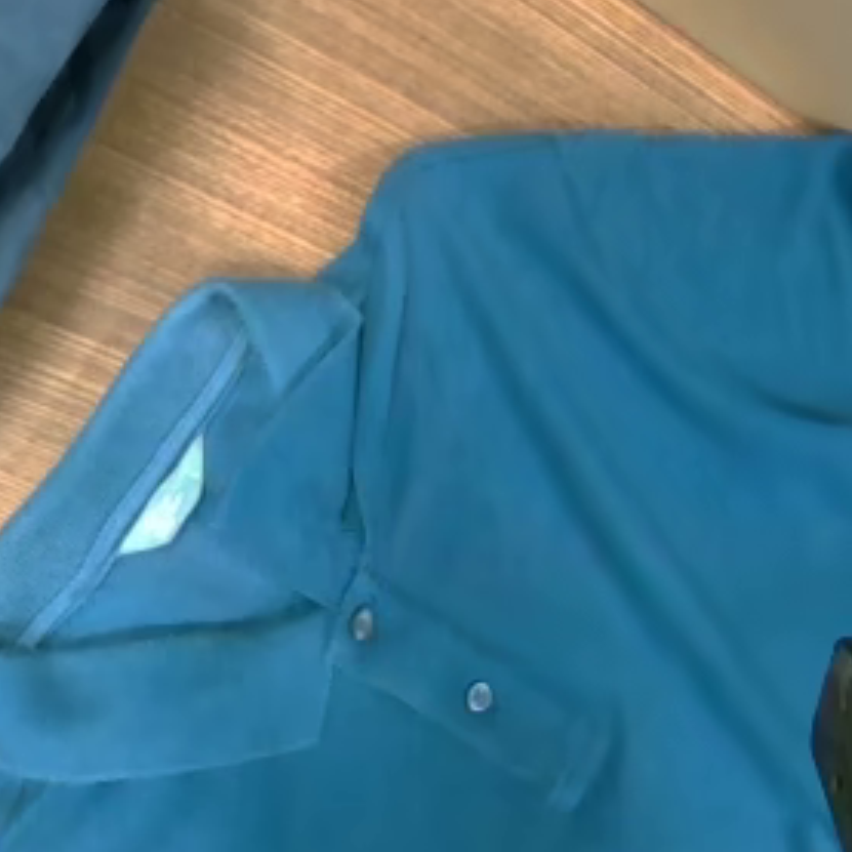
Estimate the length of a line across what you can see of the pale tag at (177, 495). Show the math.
Real size ≈ 3.9 cm
Endpoints: (136, 553), (201, 463)
Size in the image = sqrt((201 - 136)^2 + (553 - 463)^2) = 111 px
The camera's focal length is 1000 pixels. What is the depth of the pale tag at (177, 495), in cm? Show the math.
Distance = focal length * real size / size in the image = 1000 * 3.9 / 111 = 35.1 cm
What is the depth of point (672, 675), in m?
0.43
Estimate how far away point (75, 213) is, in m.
0.36
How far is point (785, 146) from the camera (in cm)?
46.5
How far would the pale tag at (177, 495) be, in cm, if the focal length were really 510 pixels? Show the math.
Distance = focal length * real size / size in the image = 510 * 3.9 / 111 = 17.9 cm
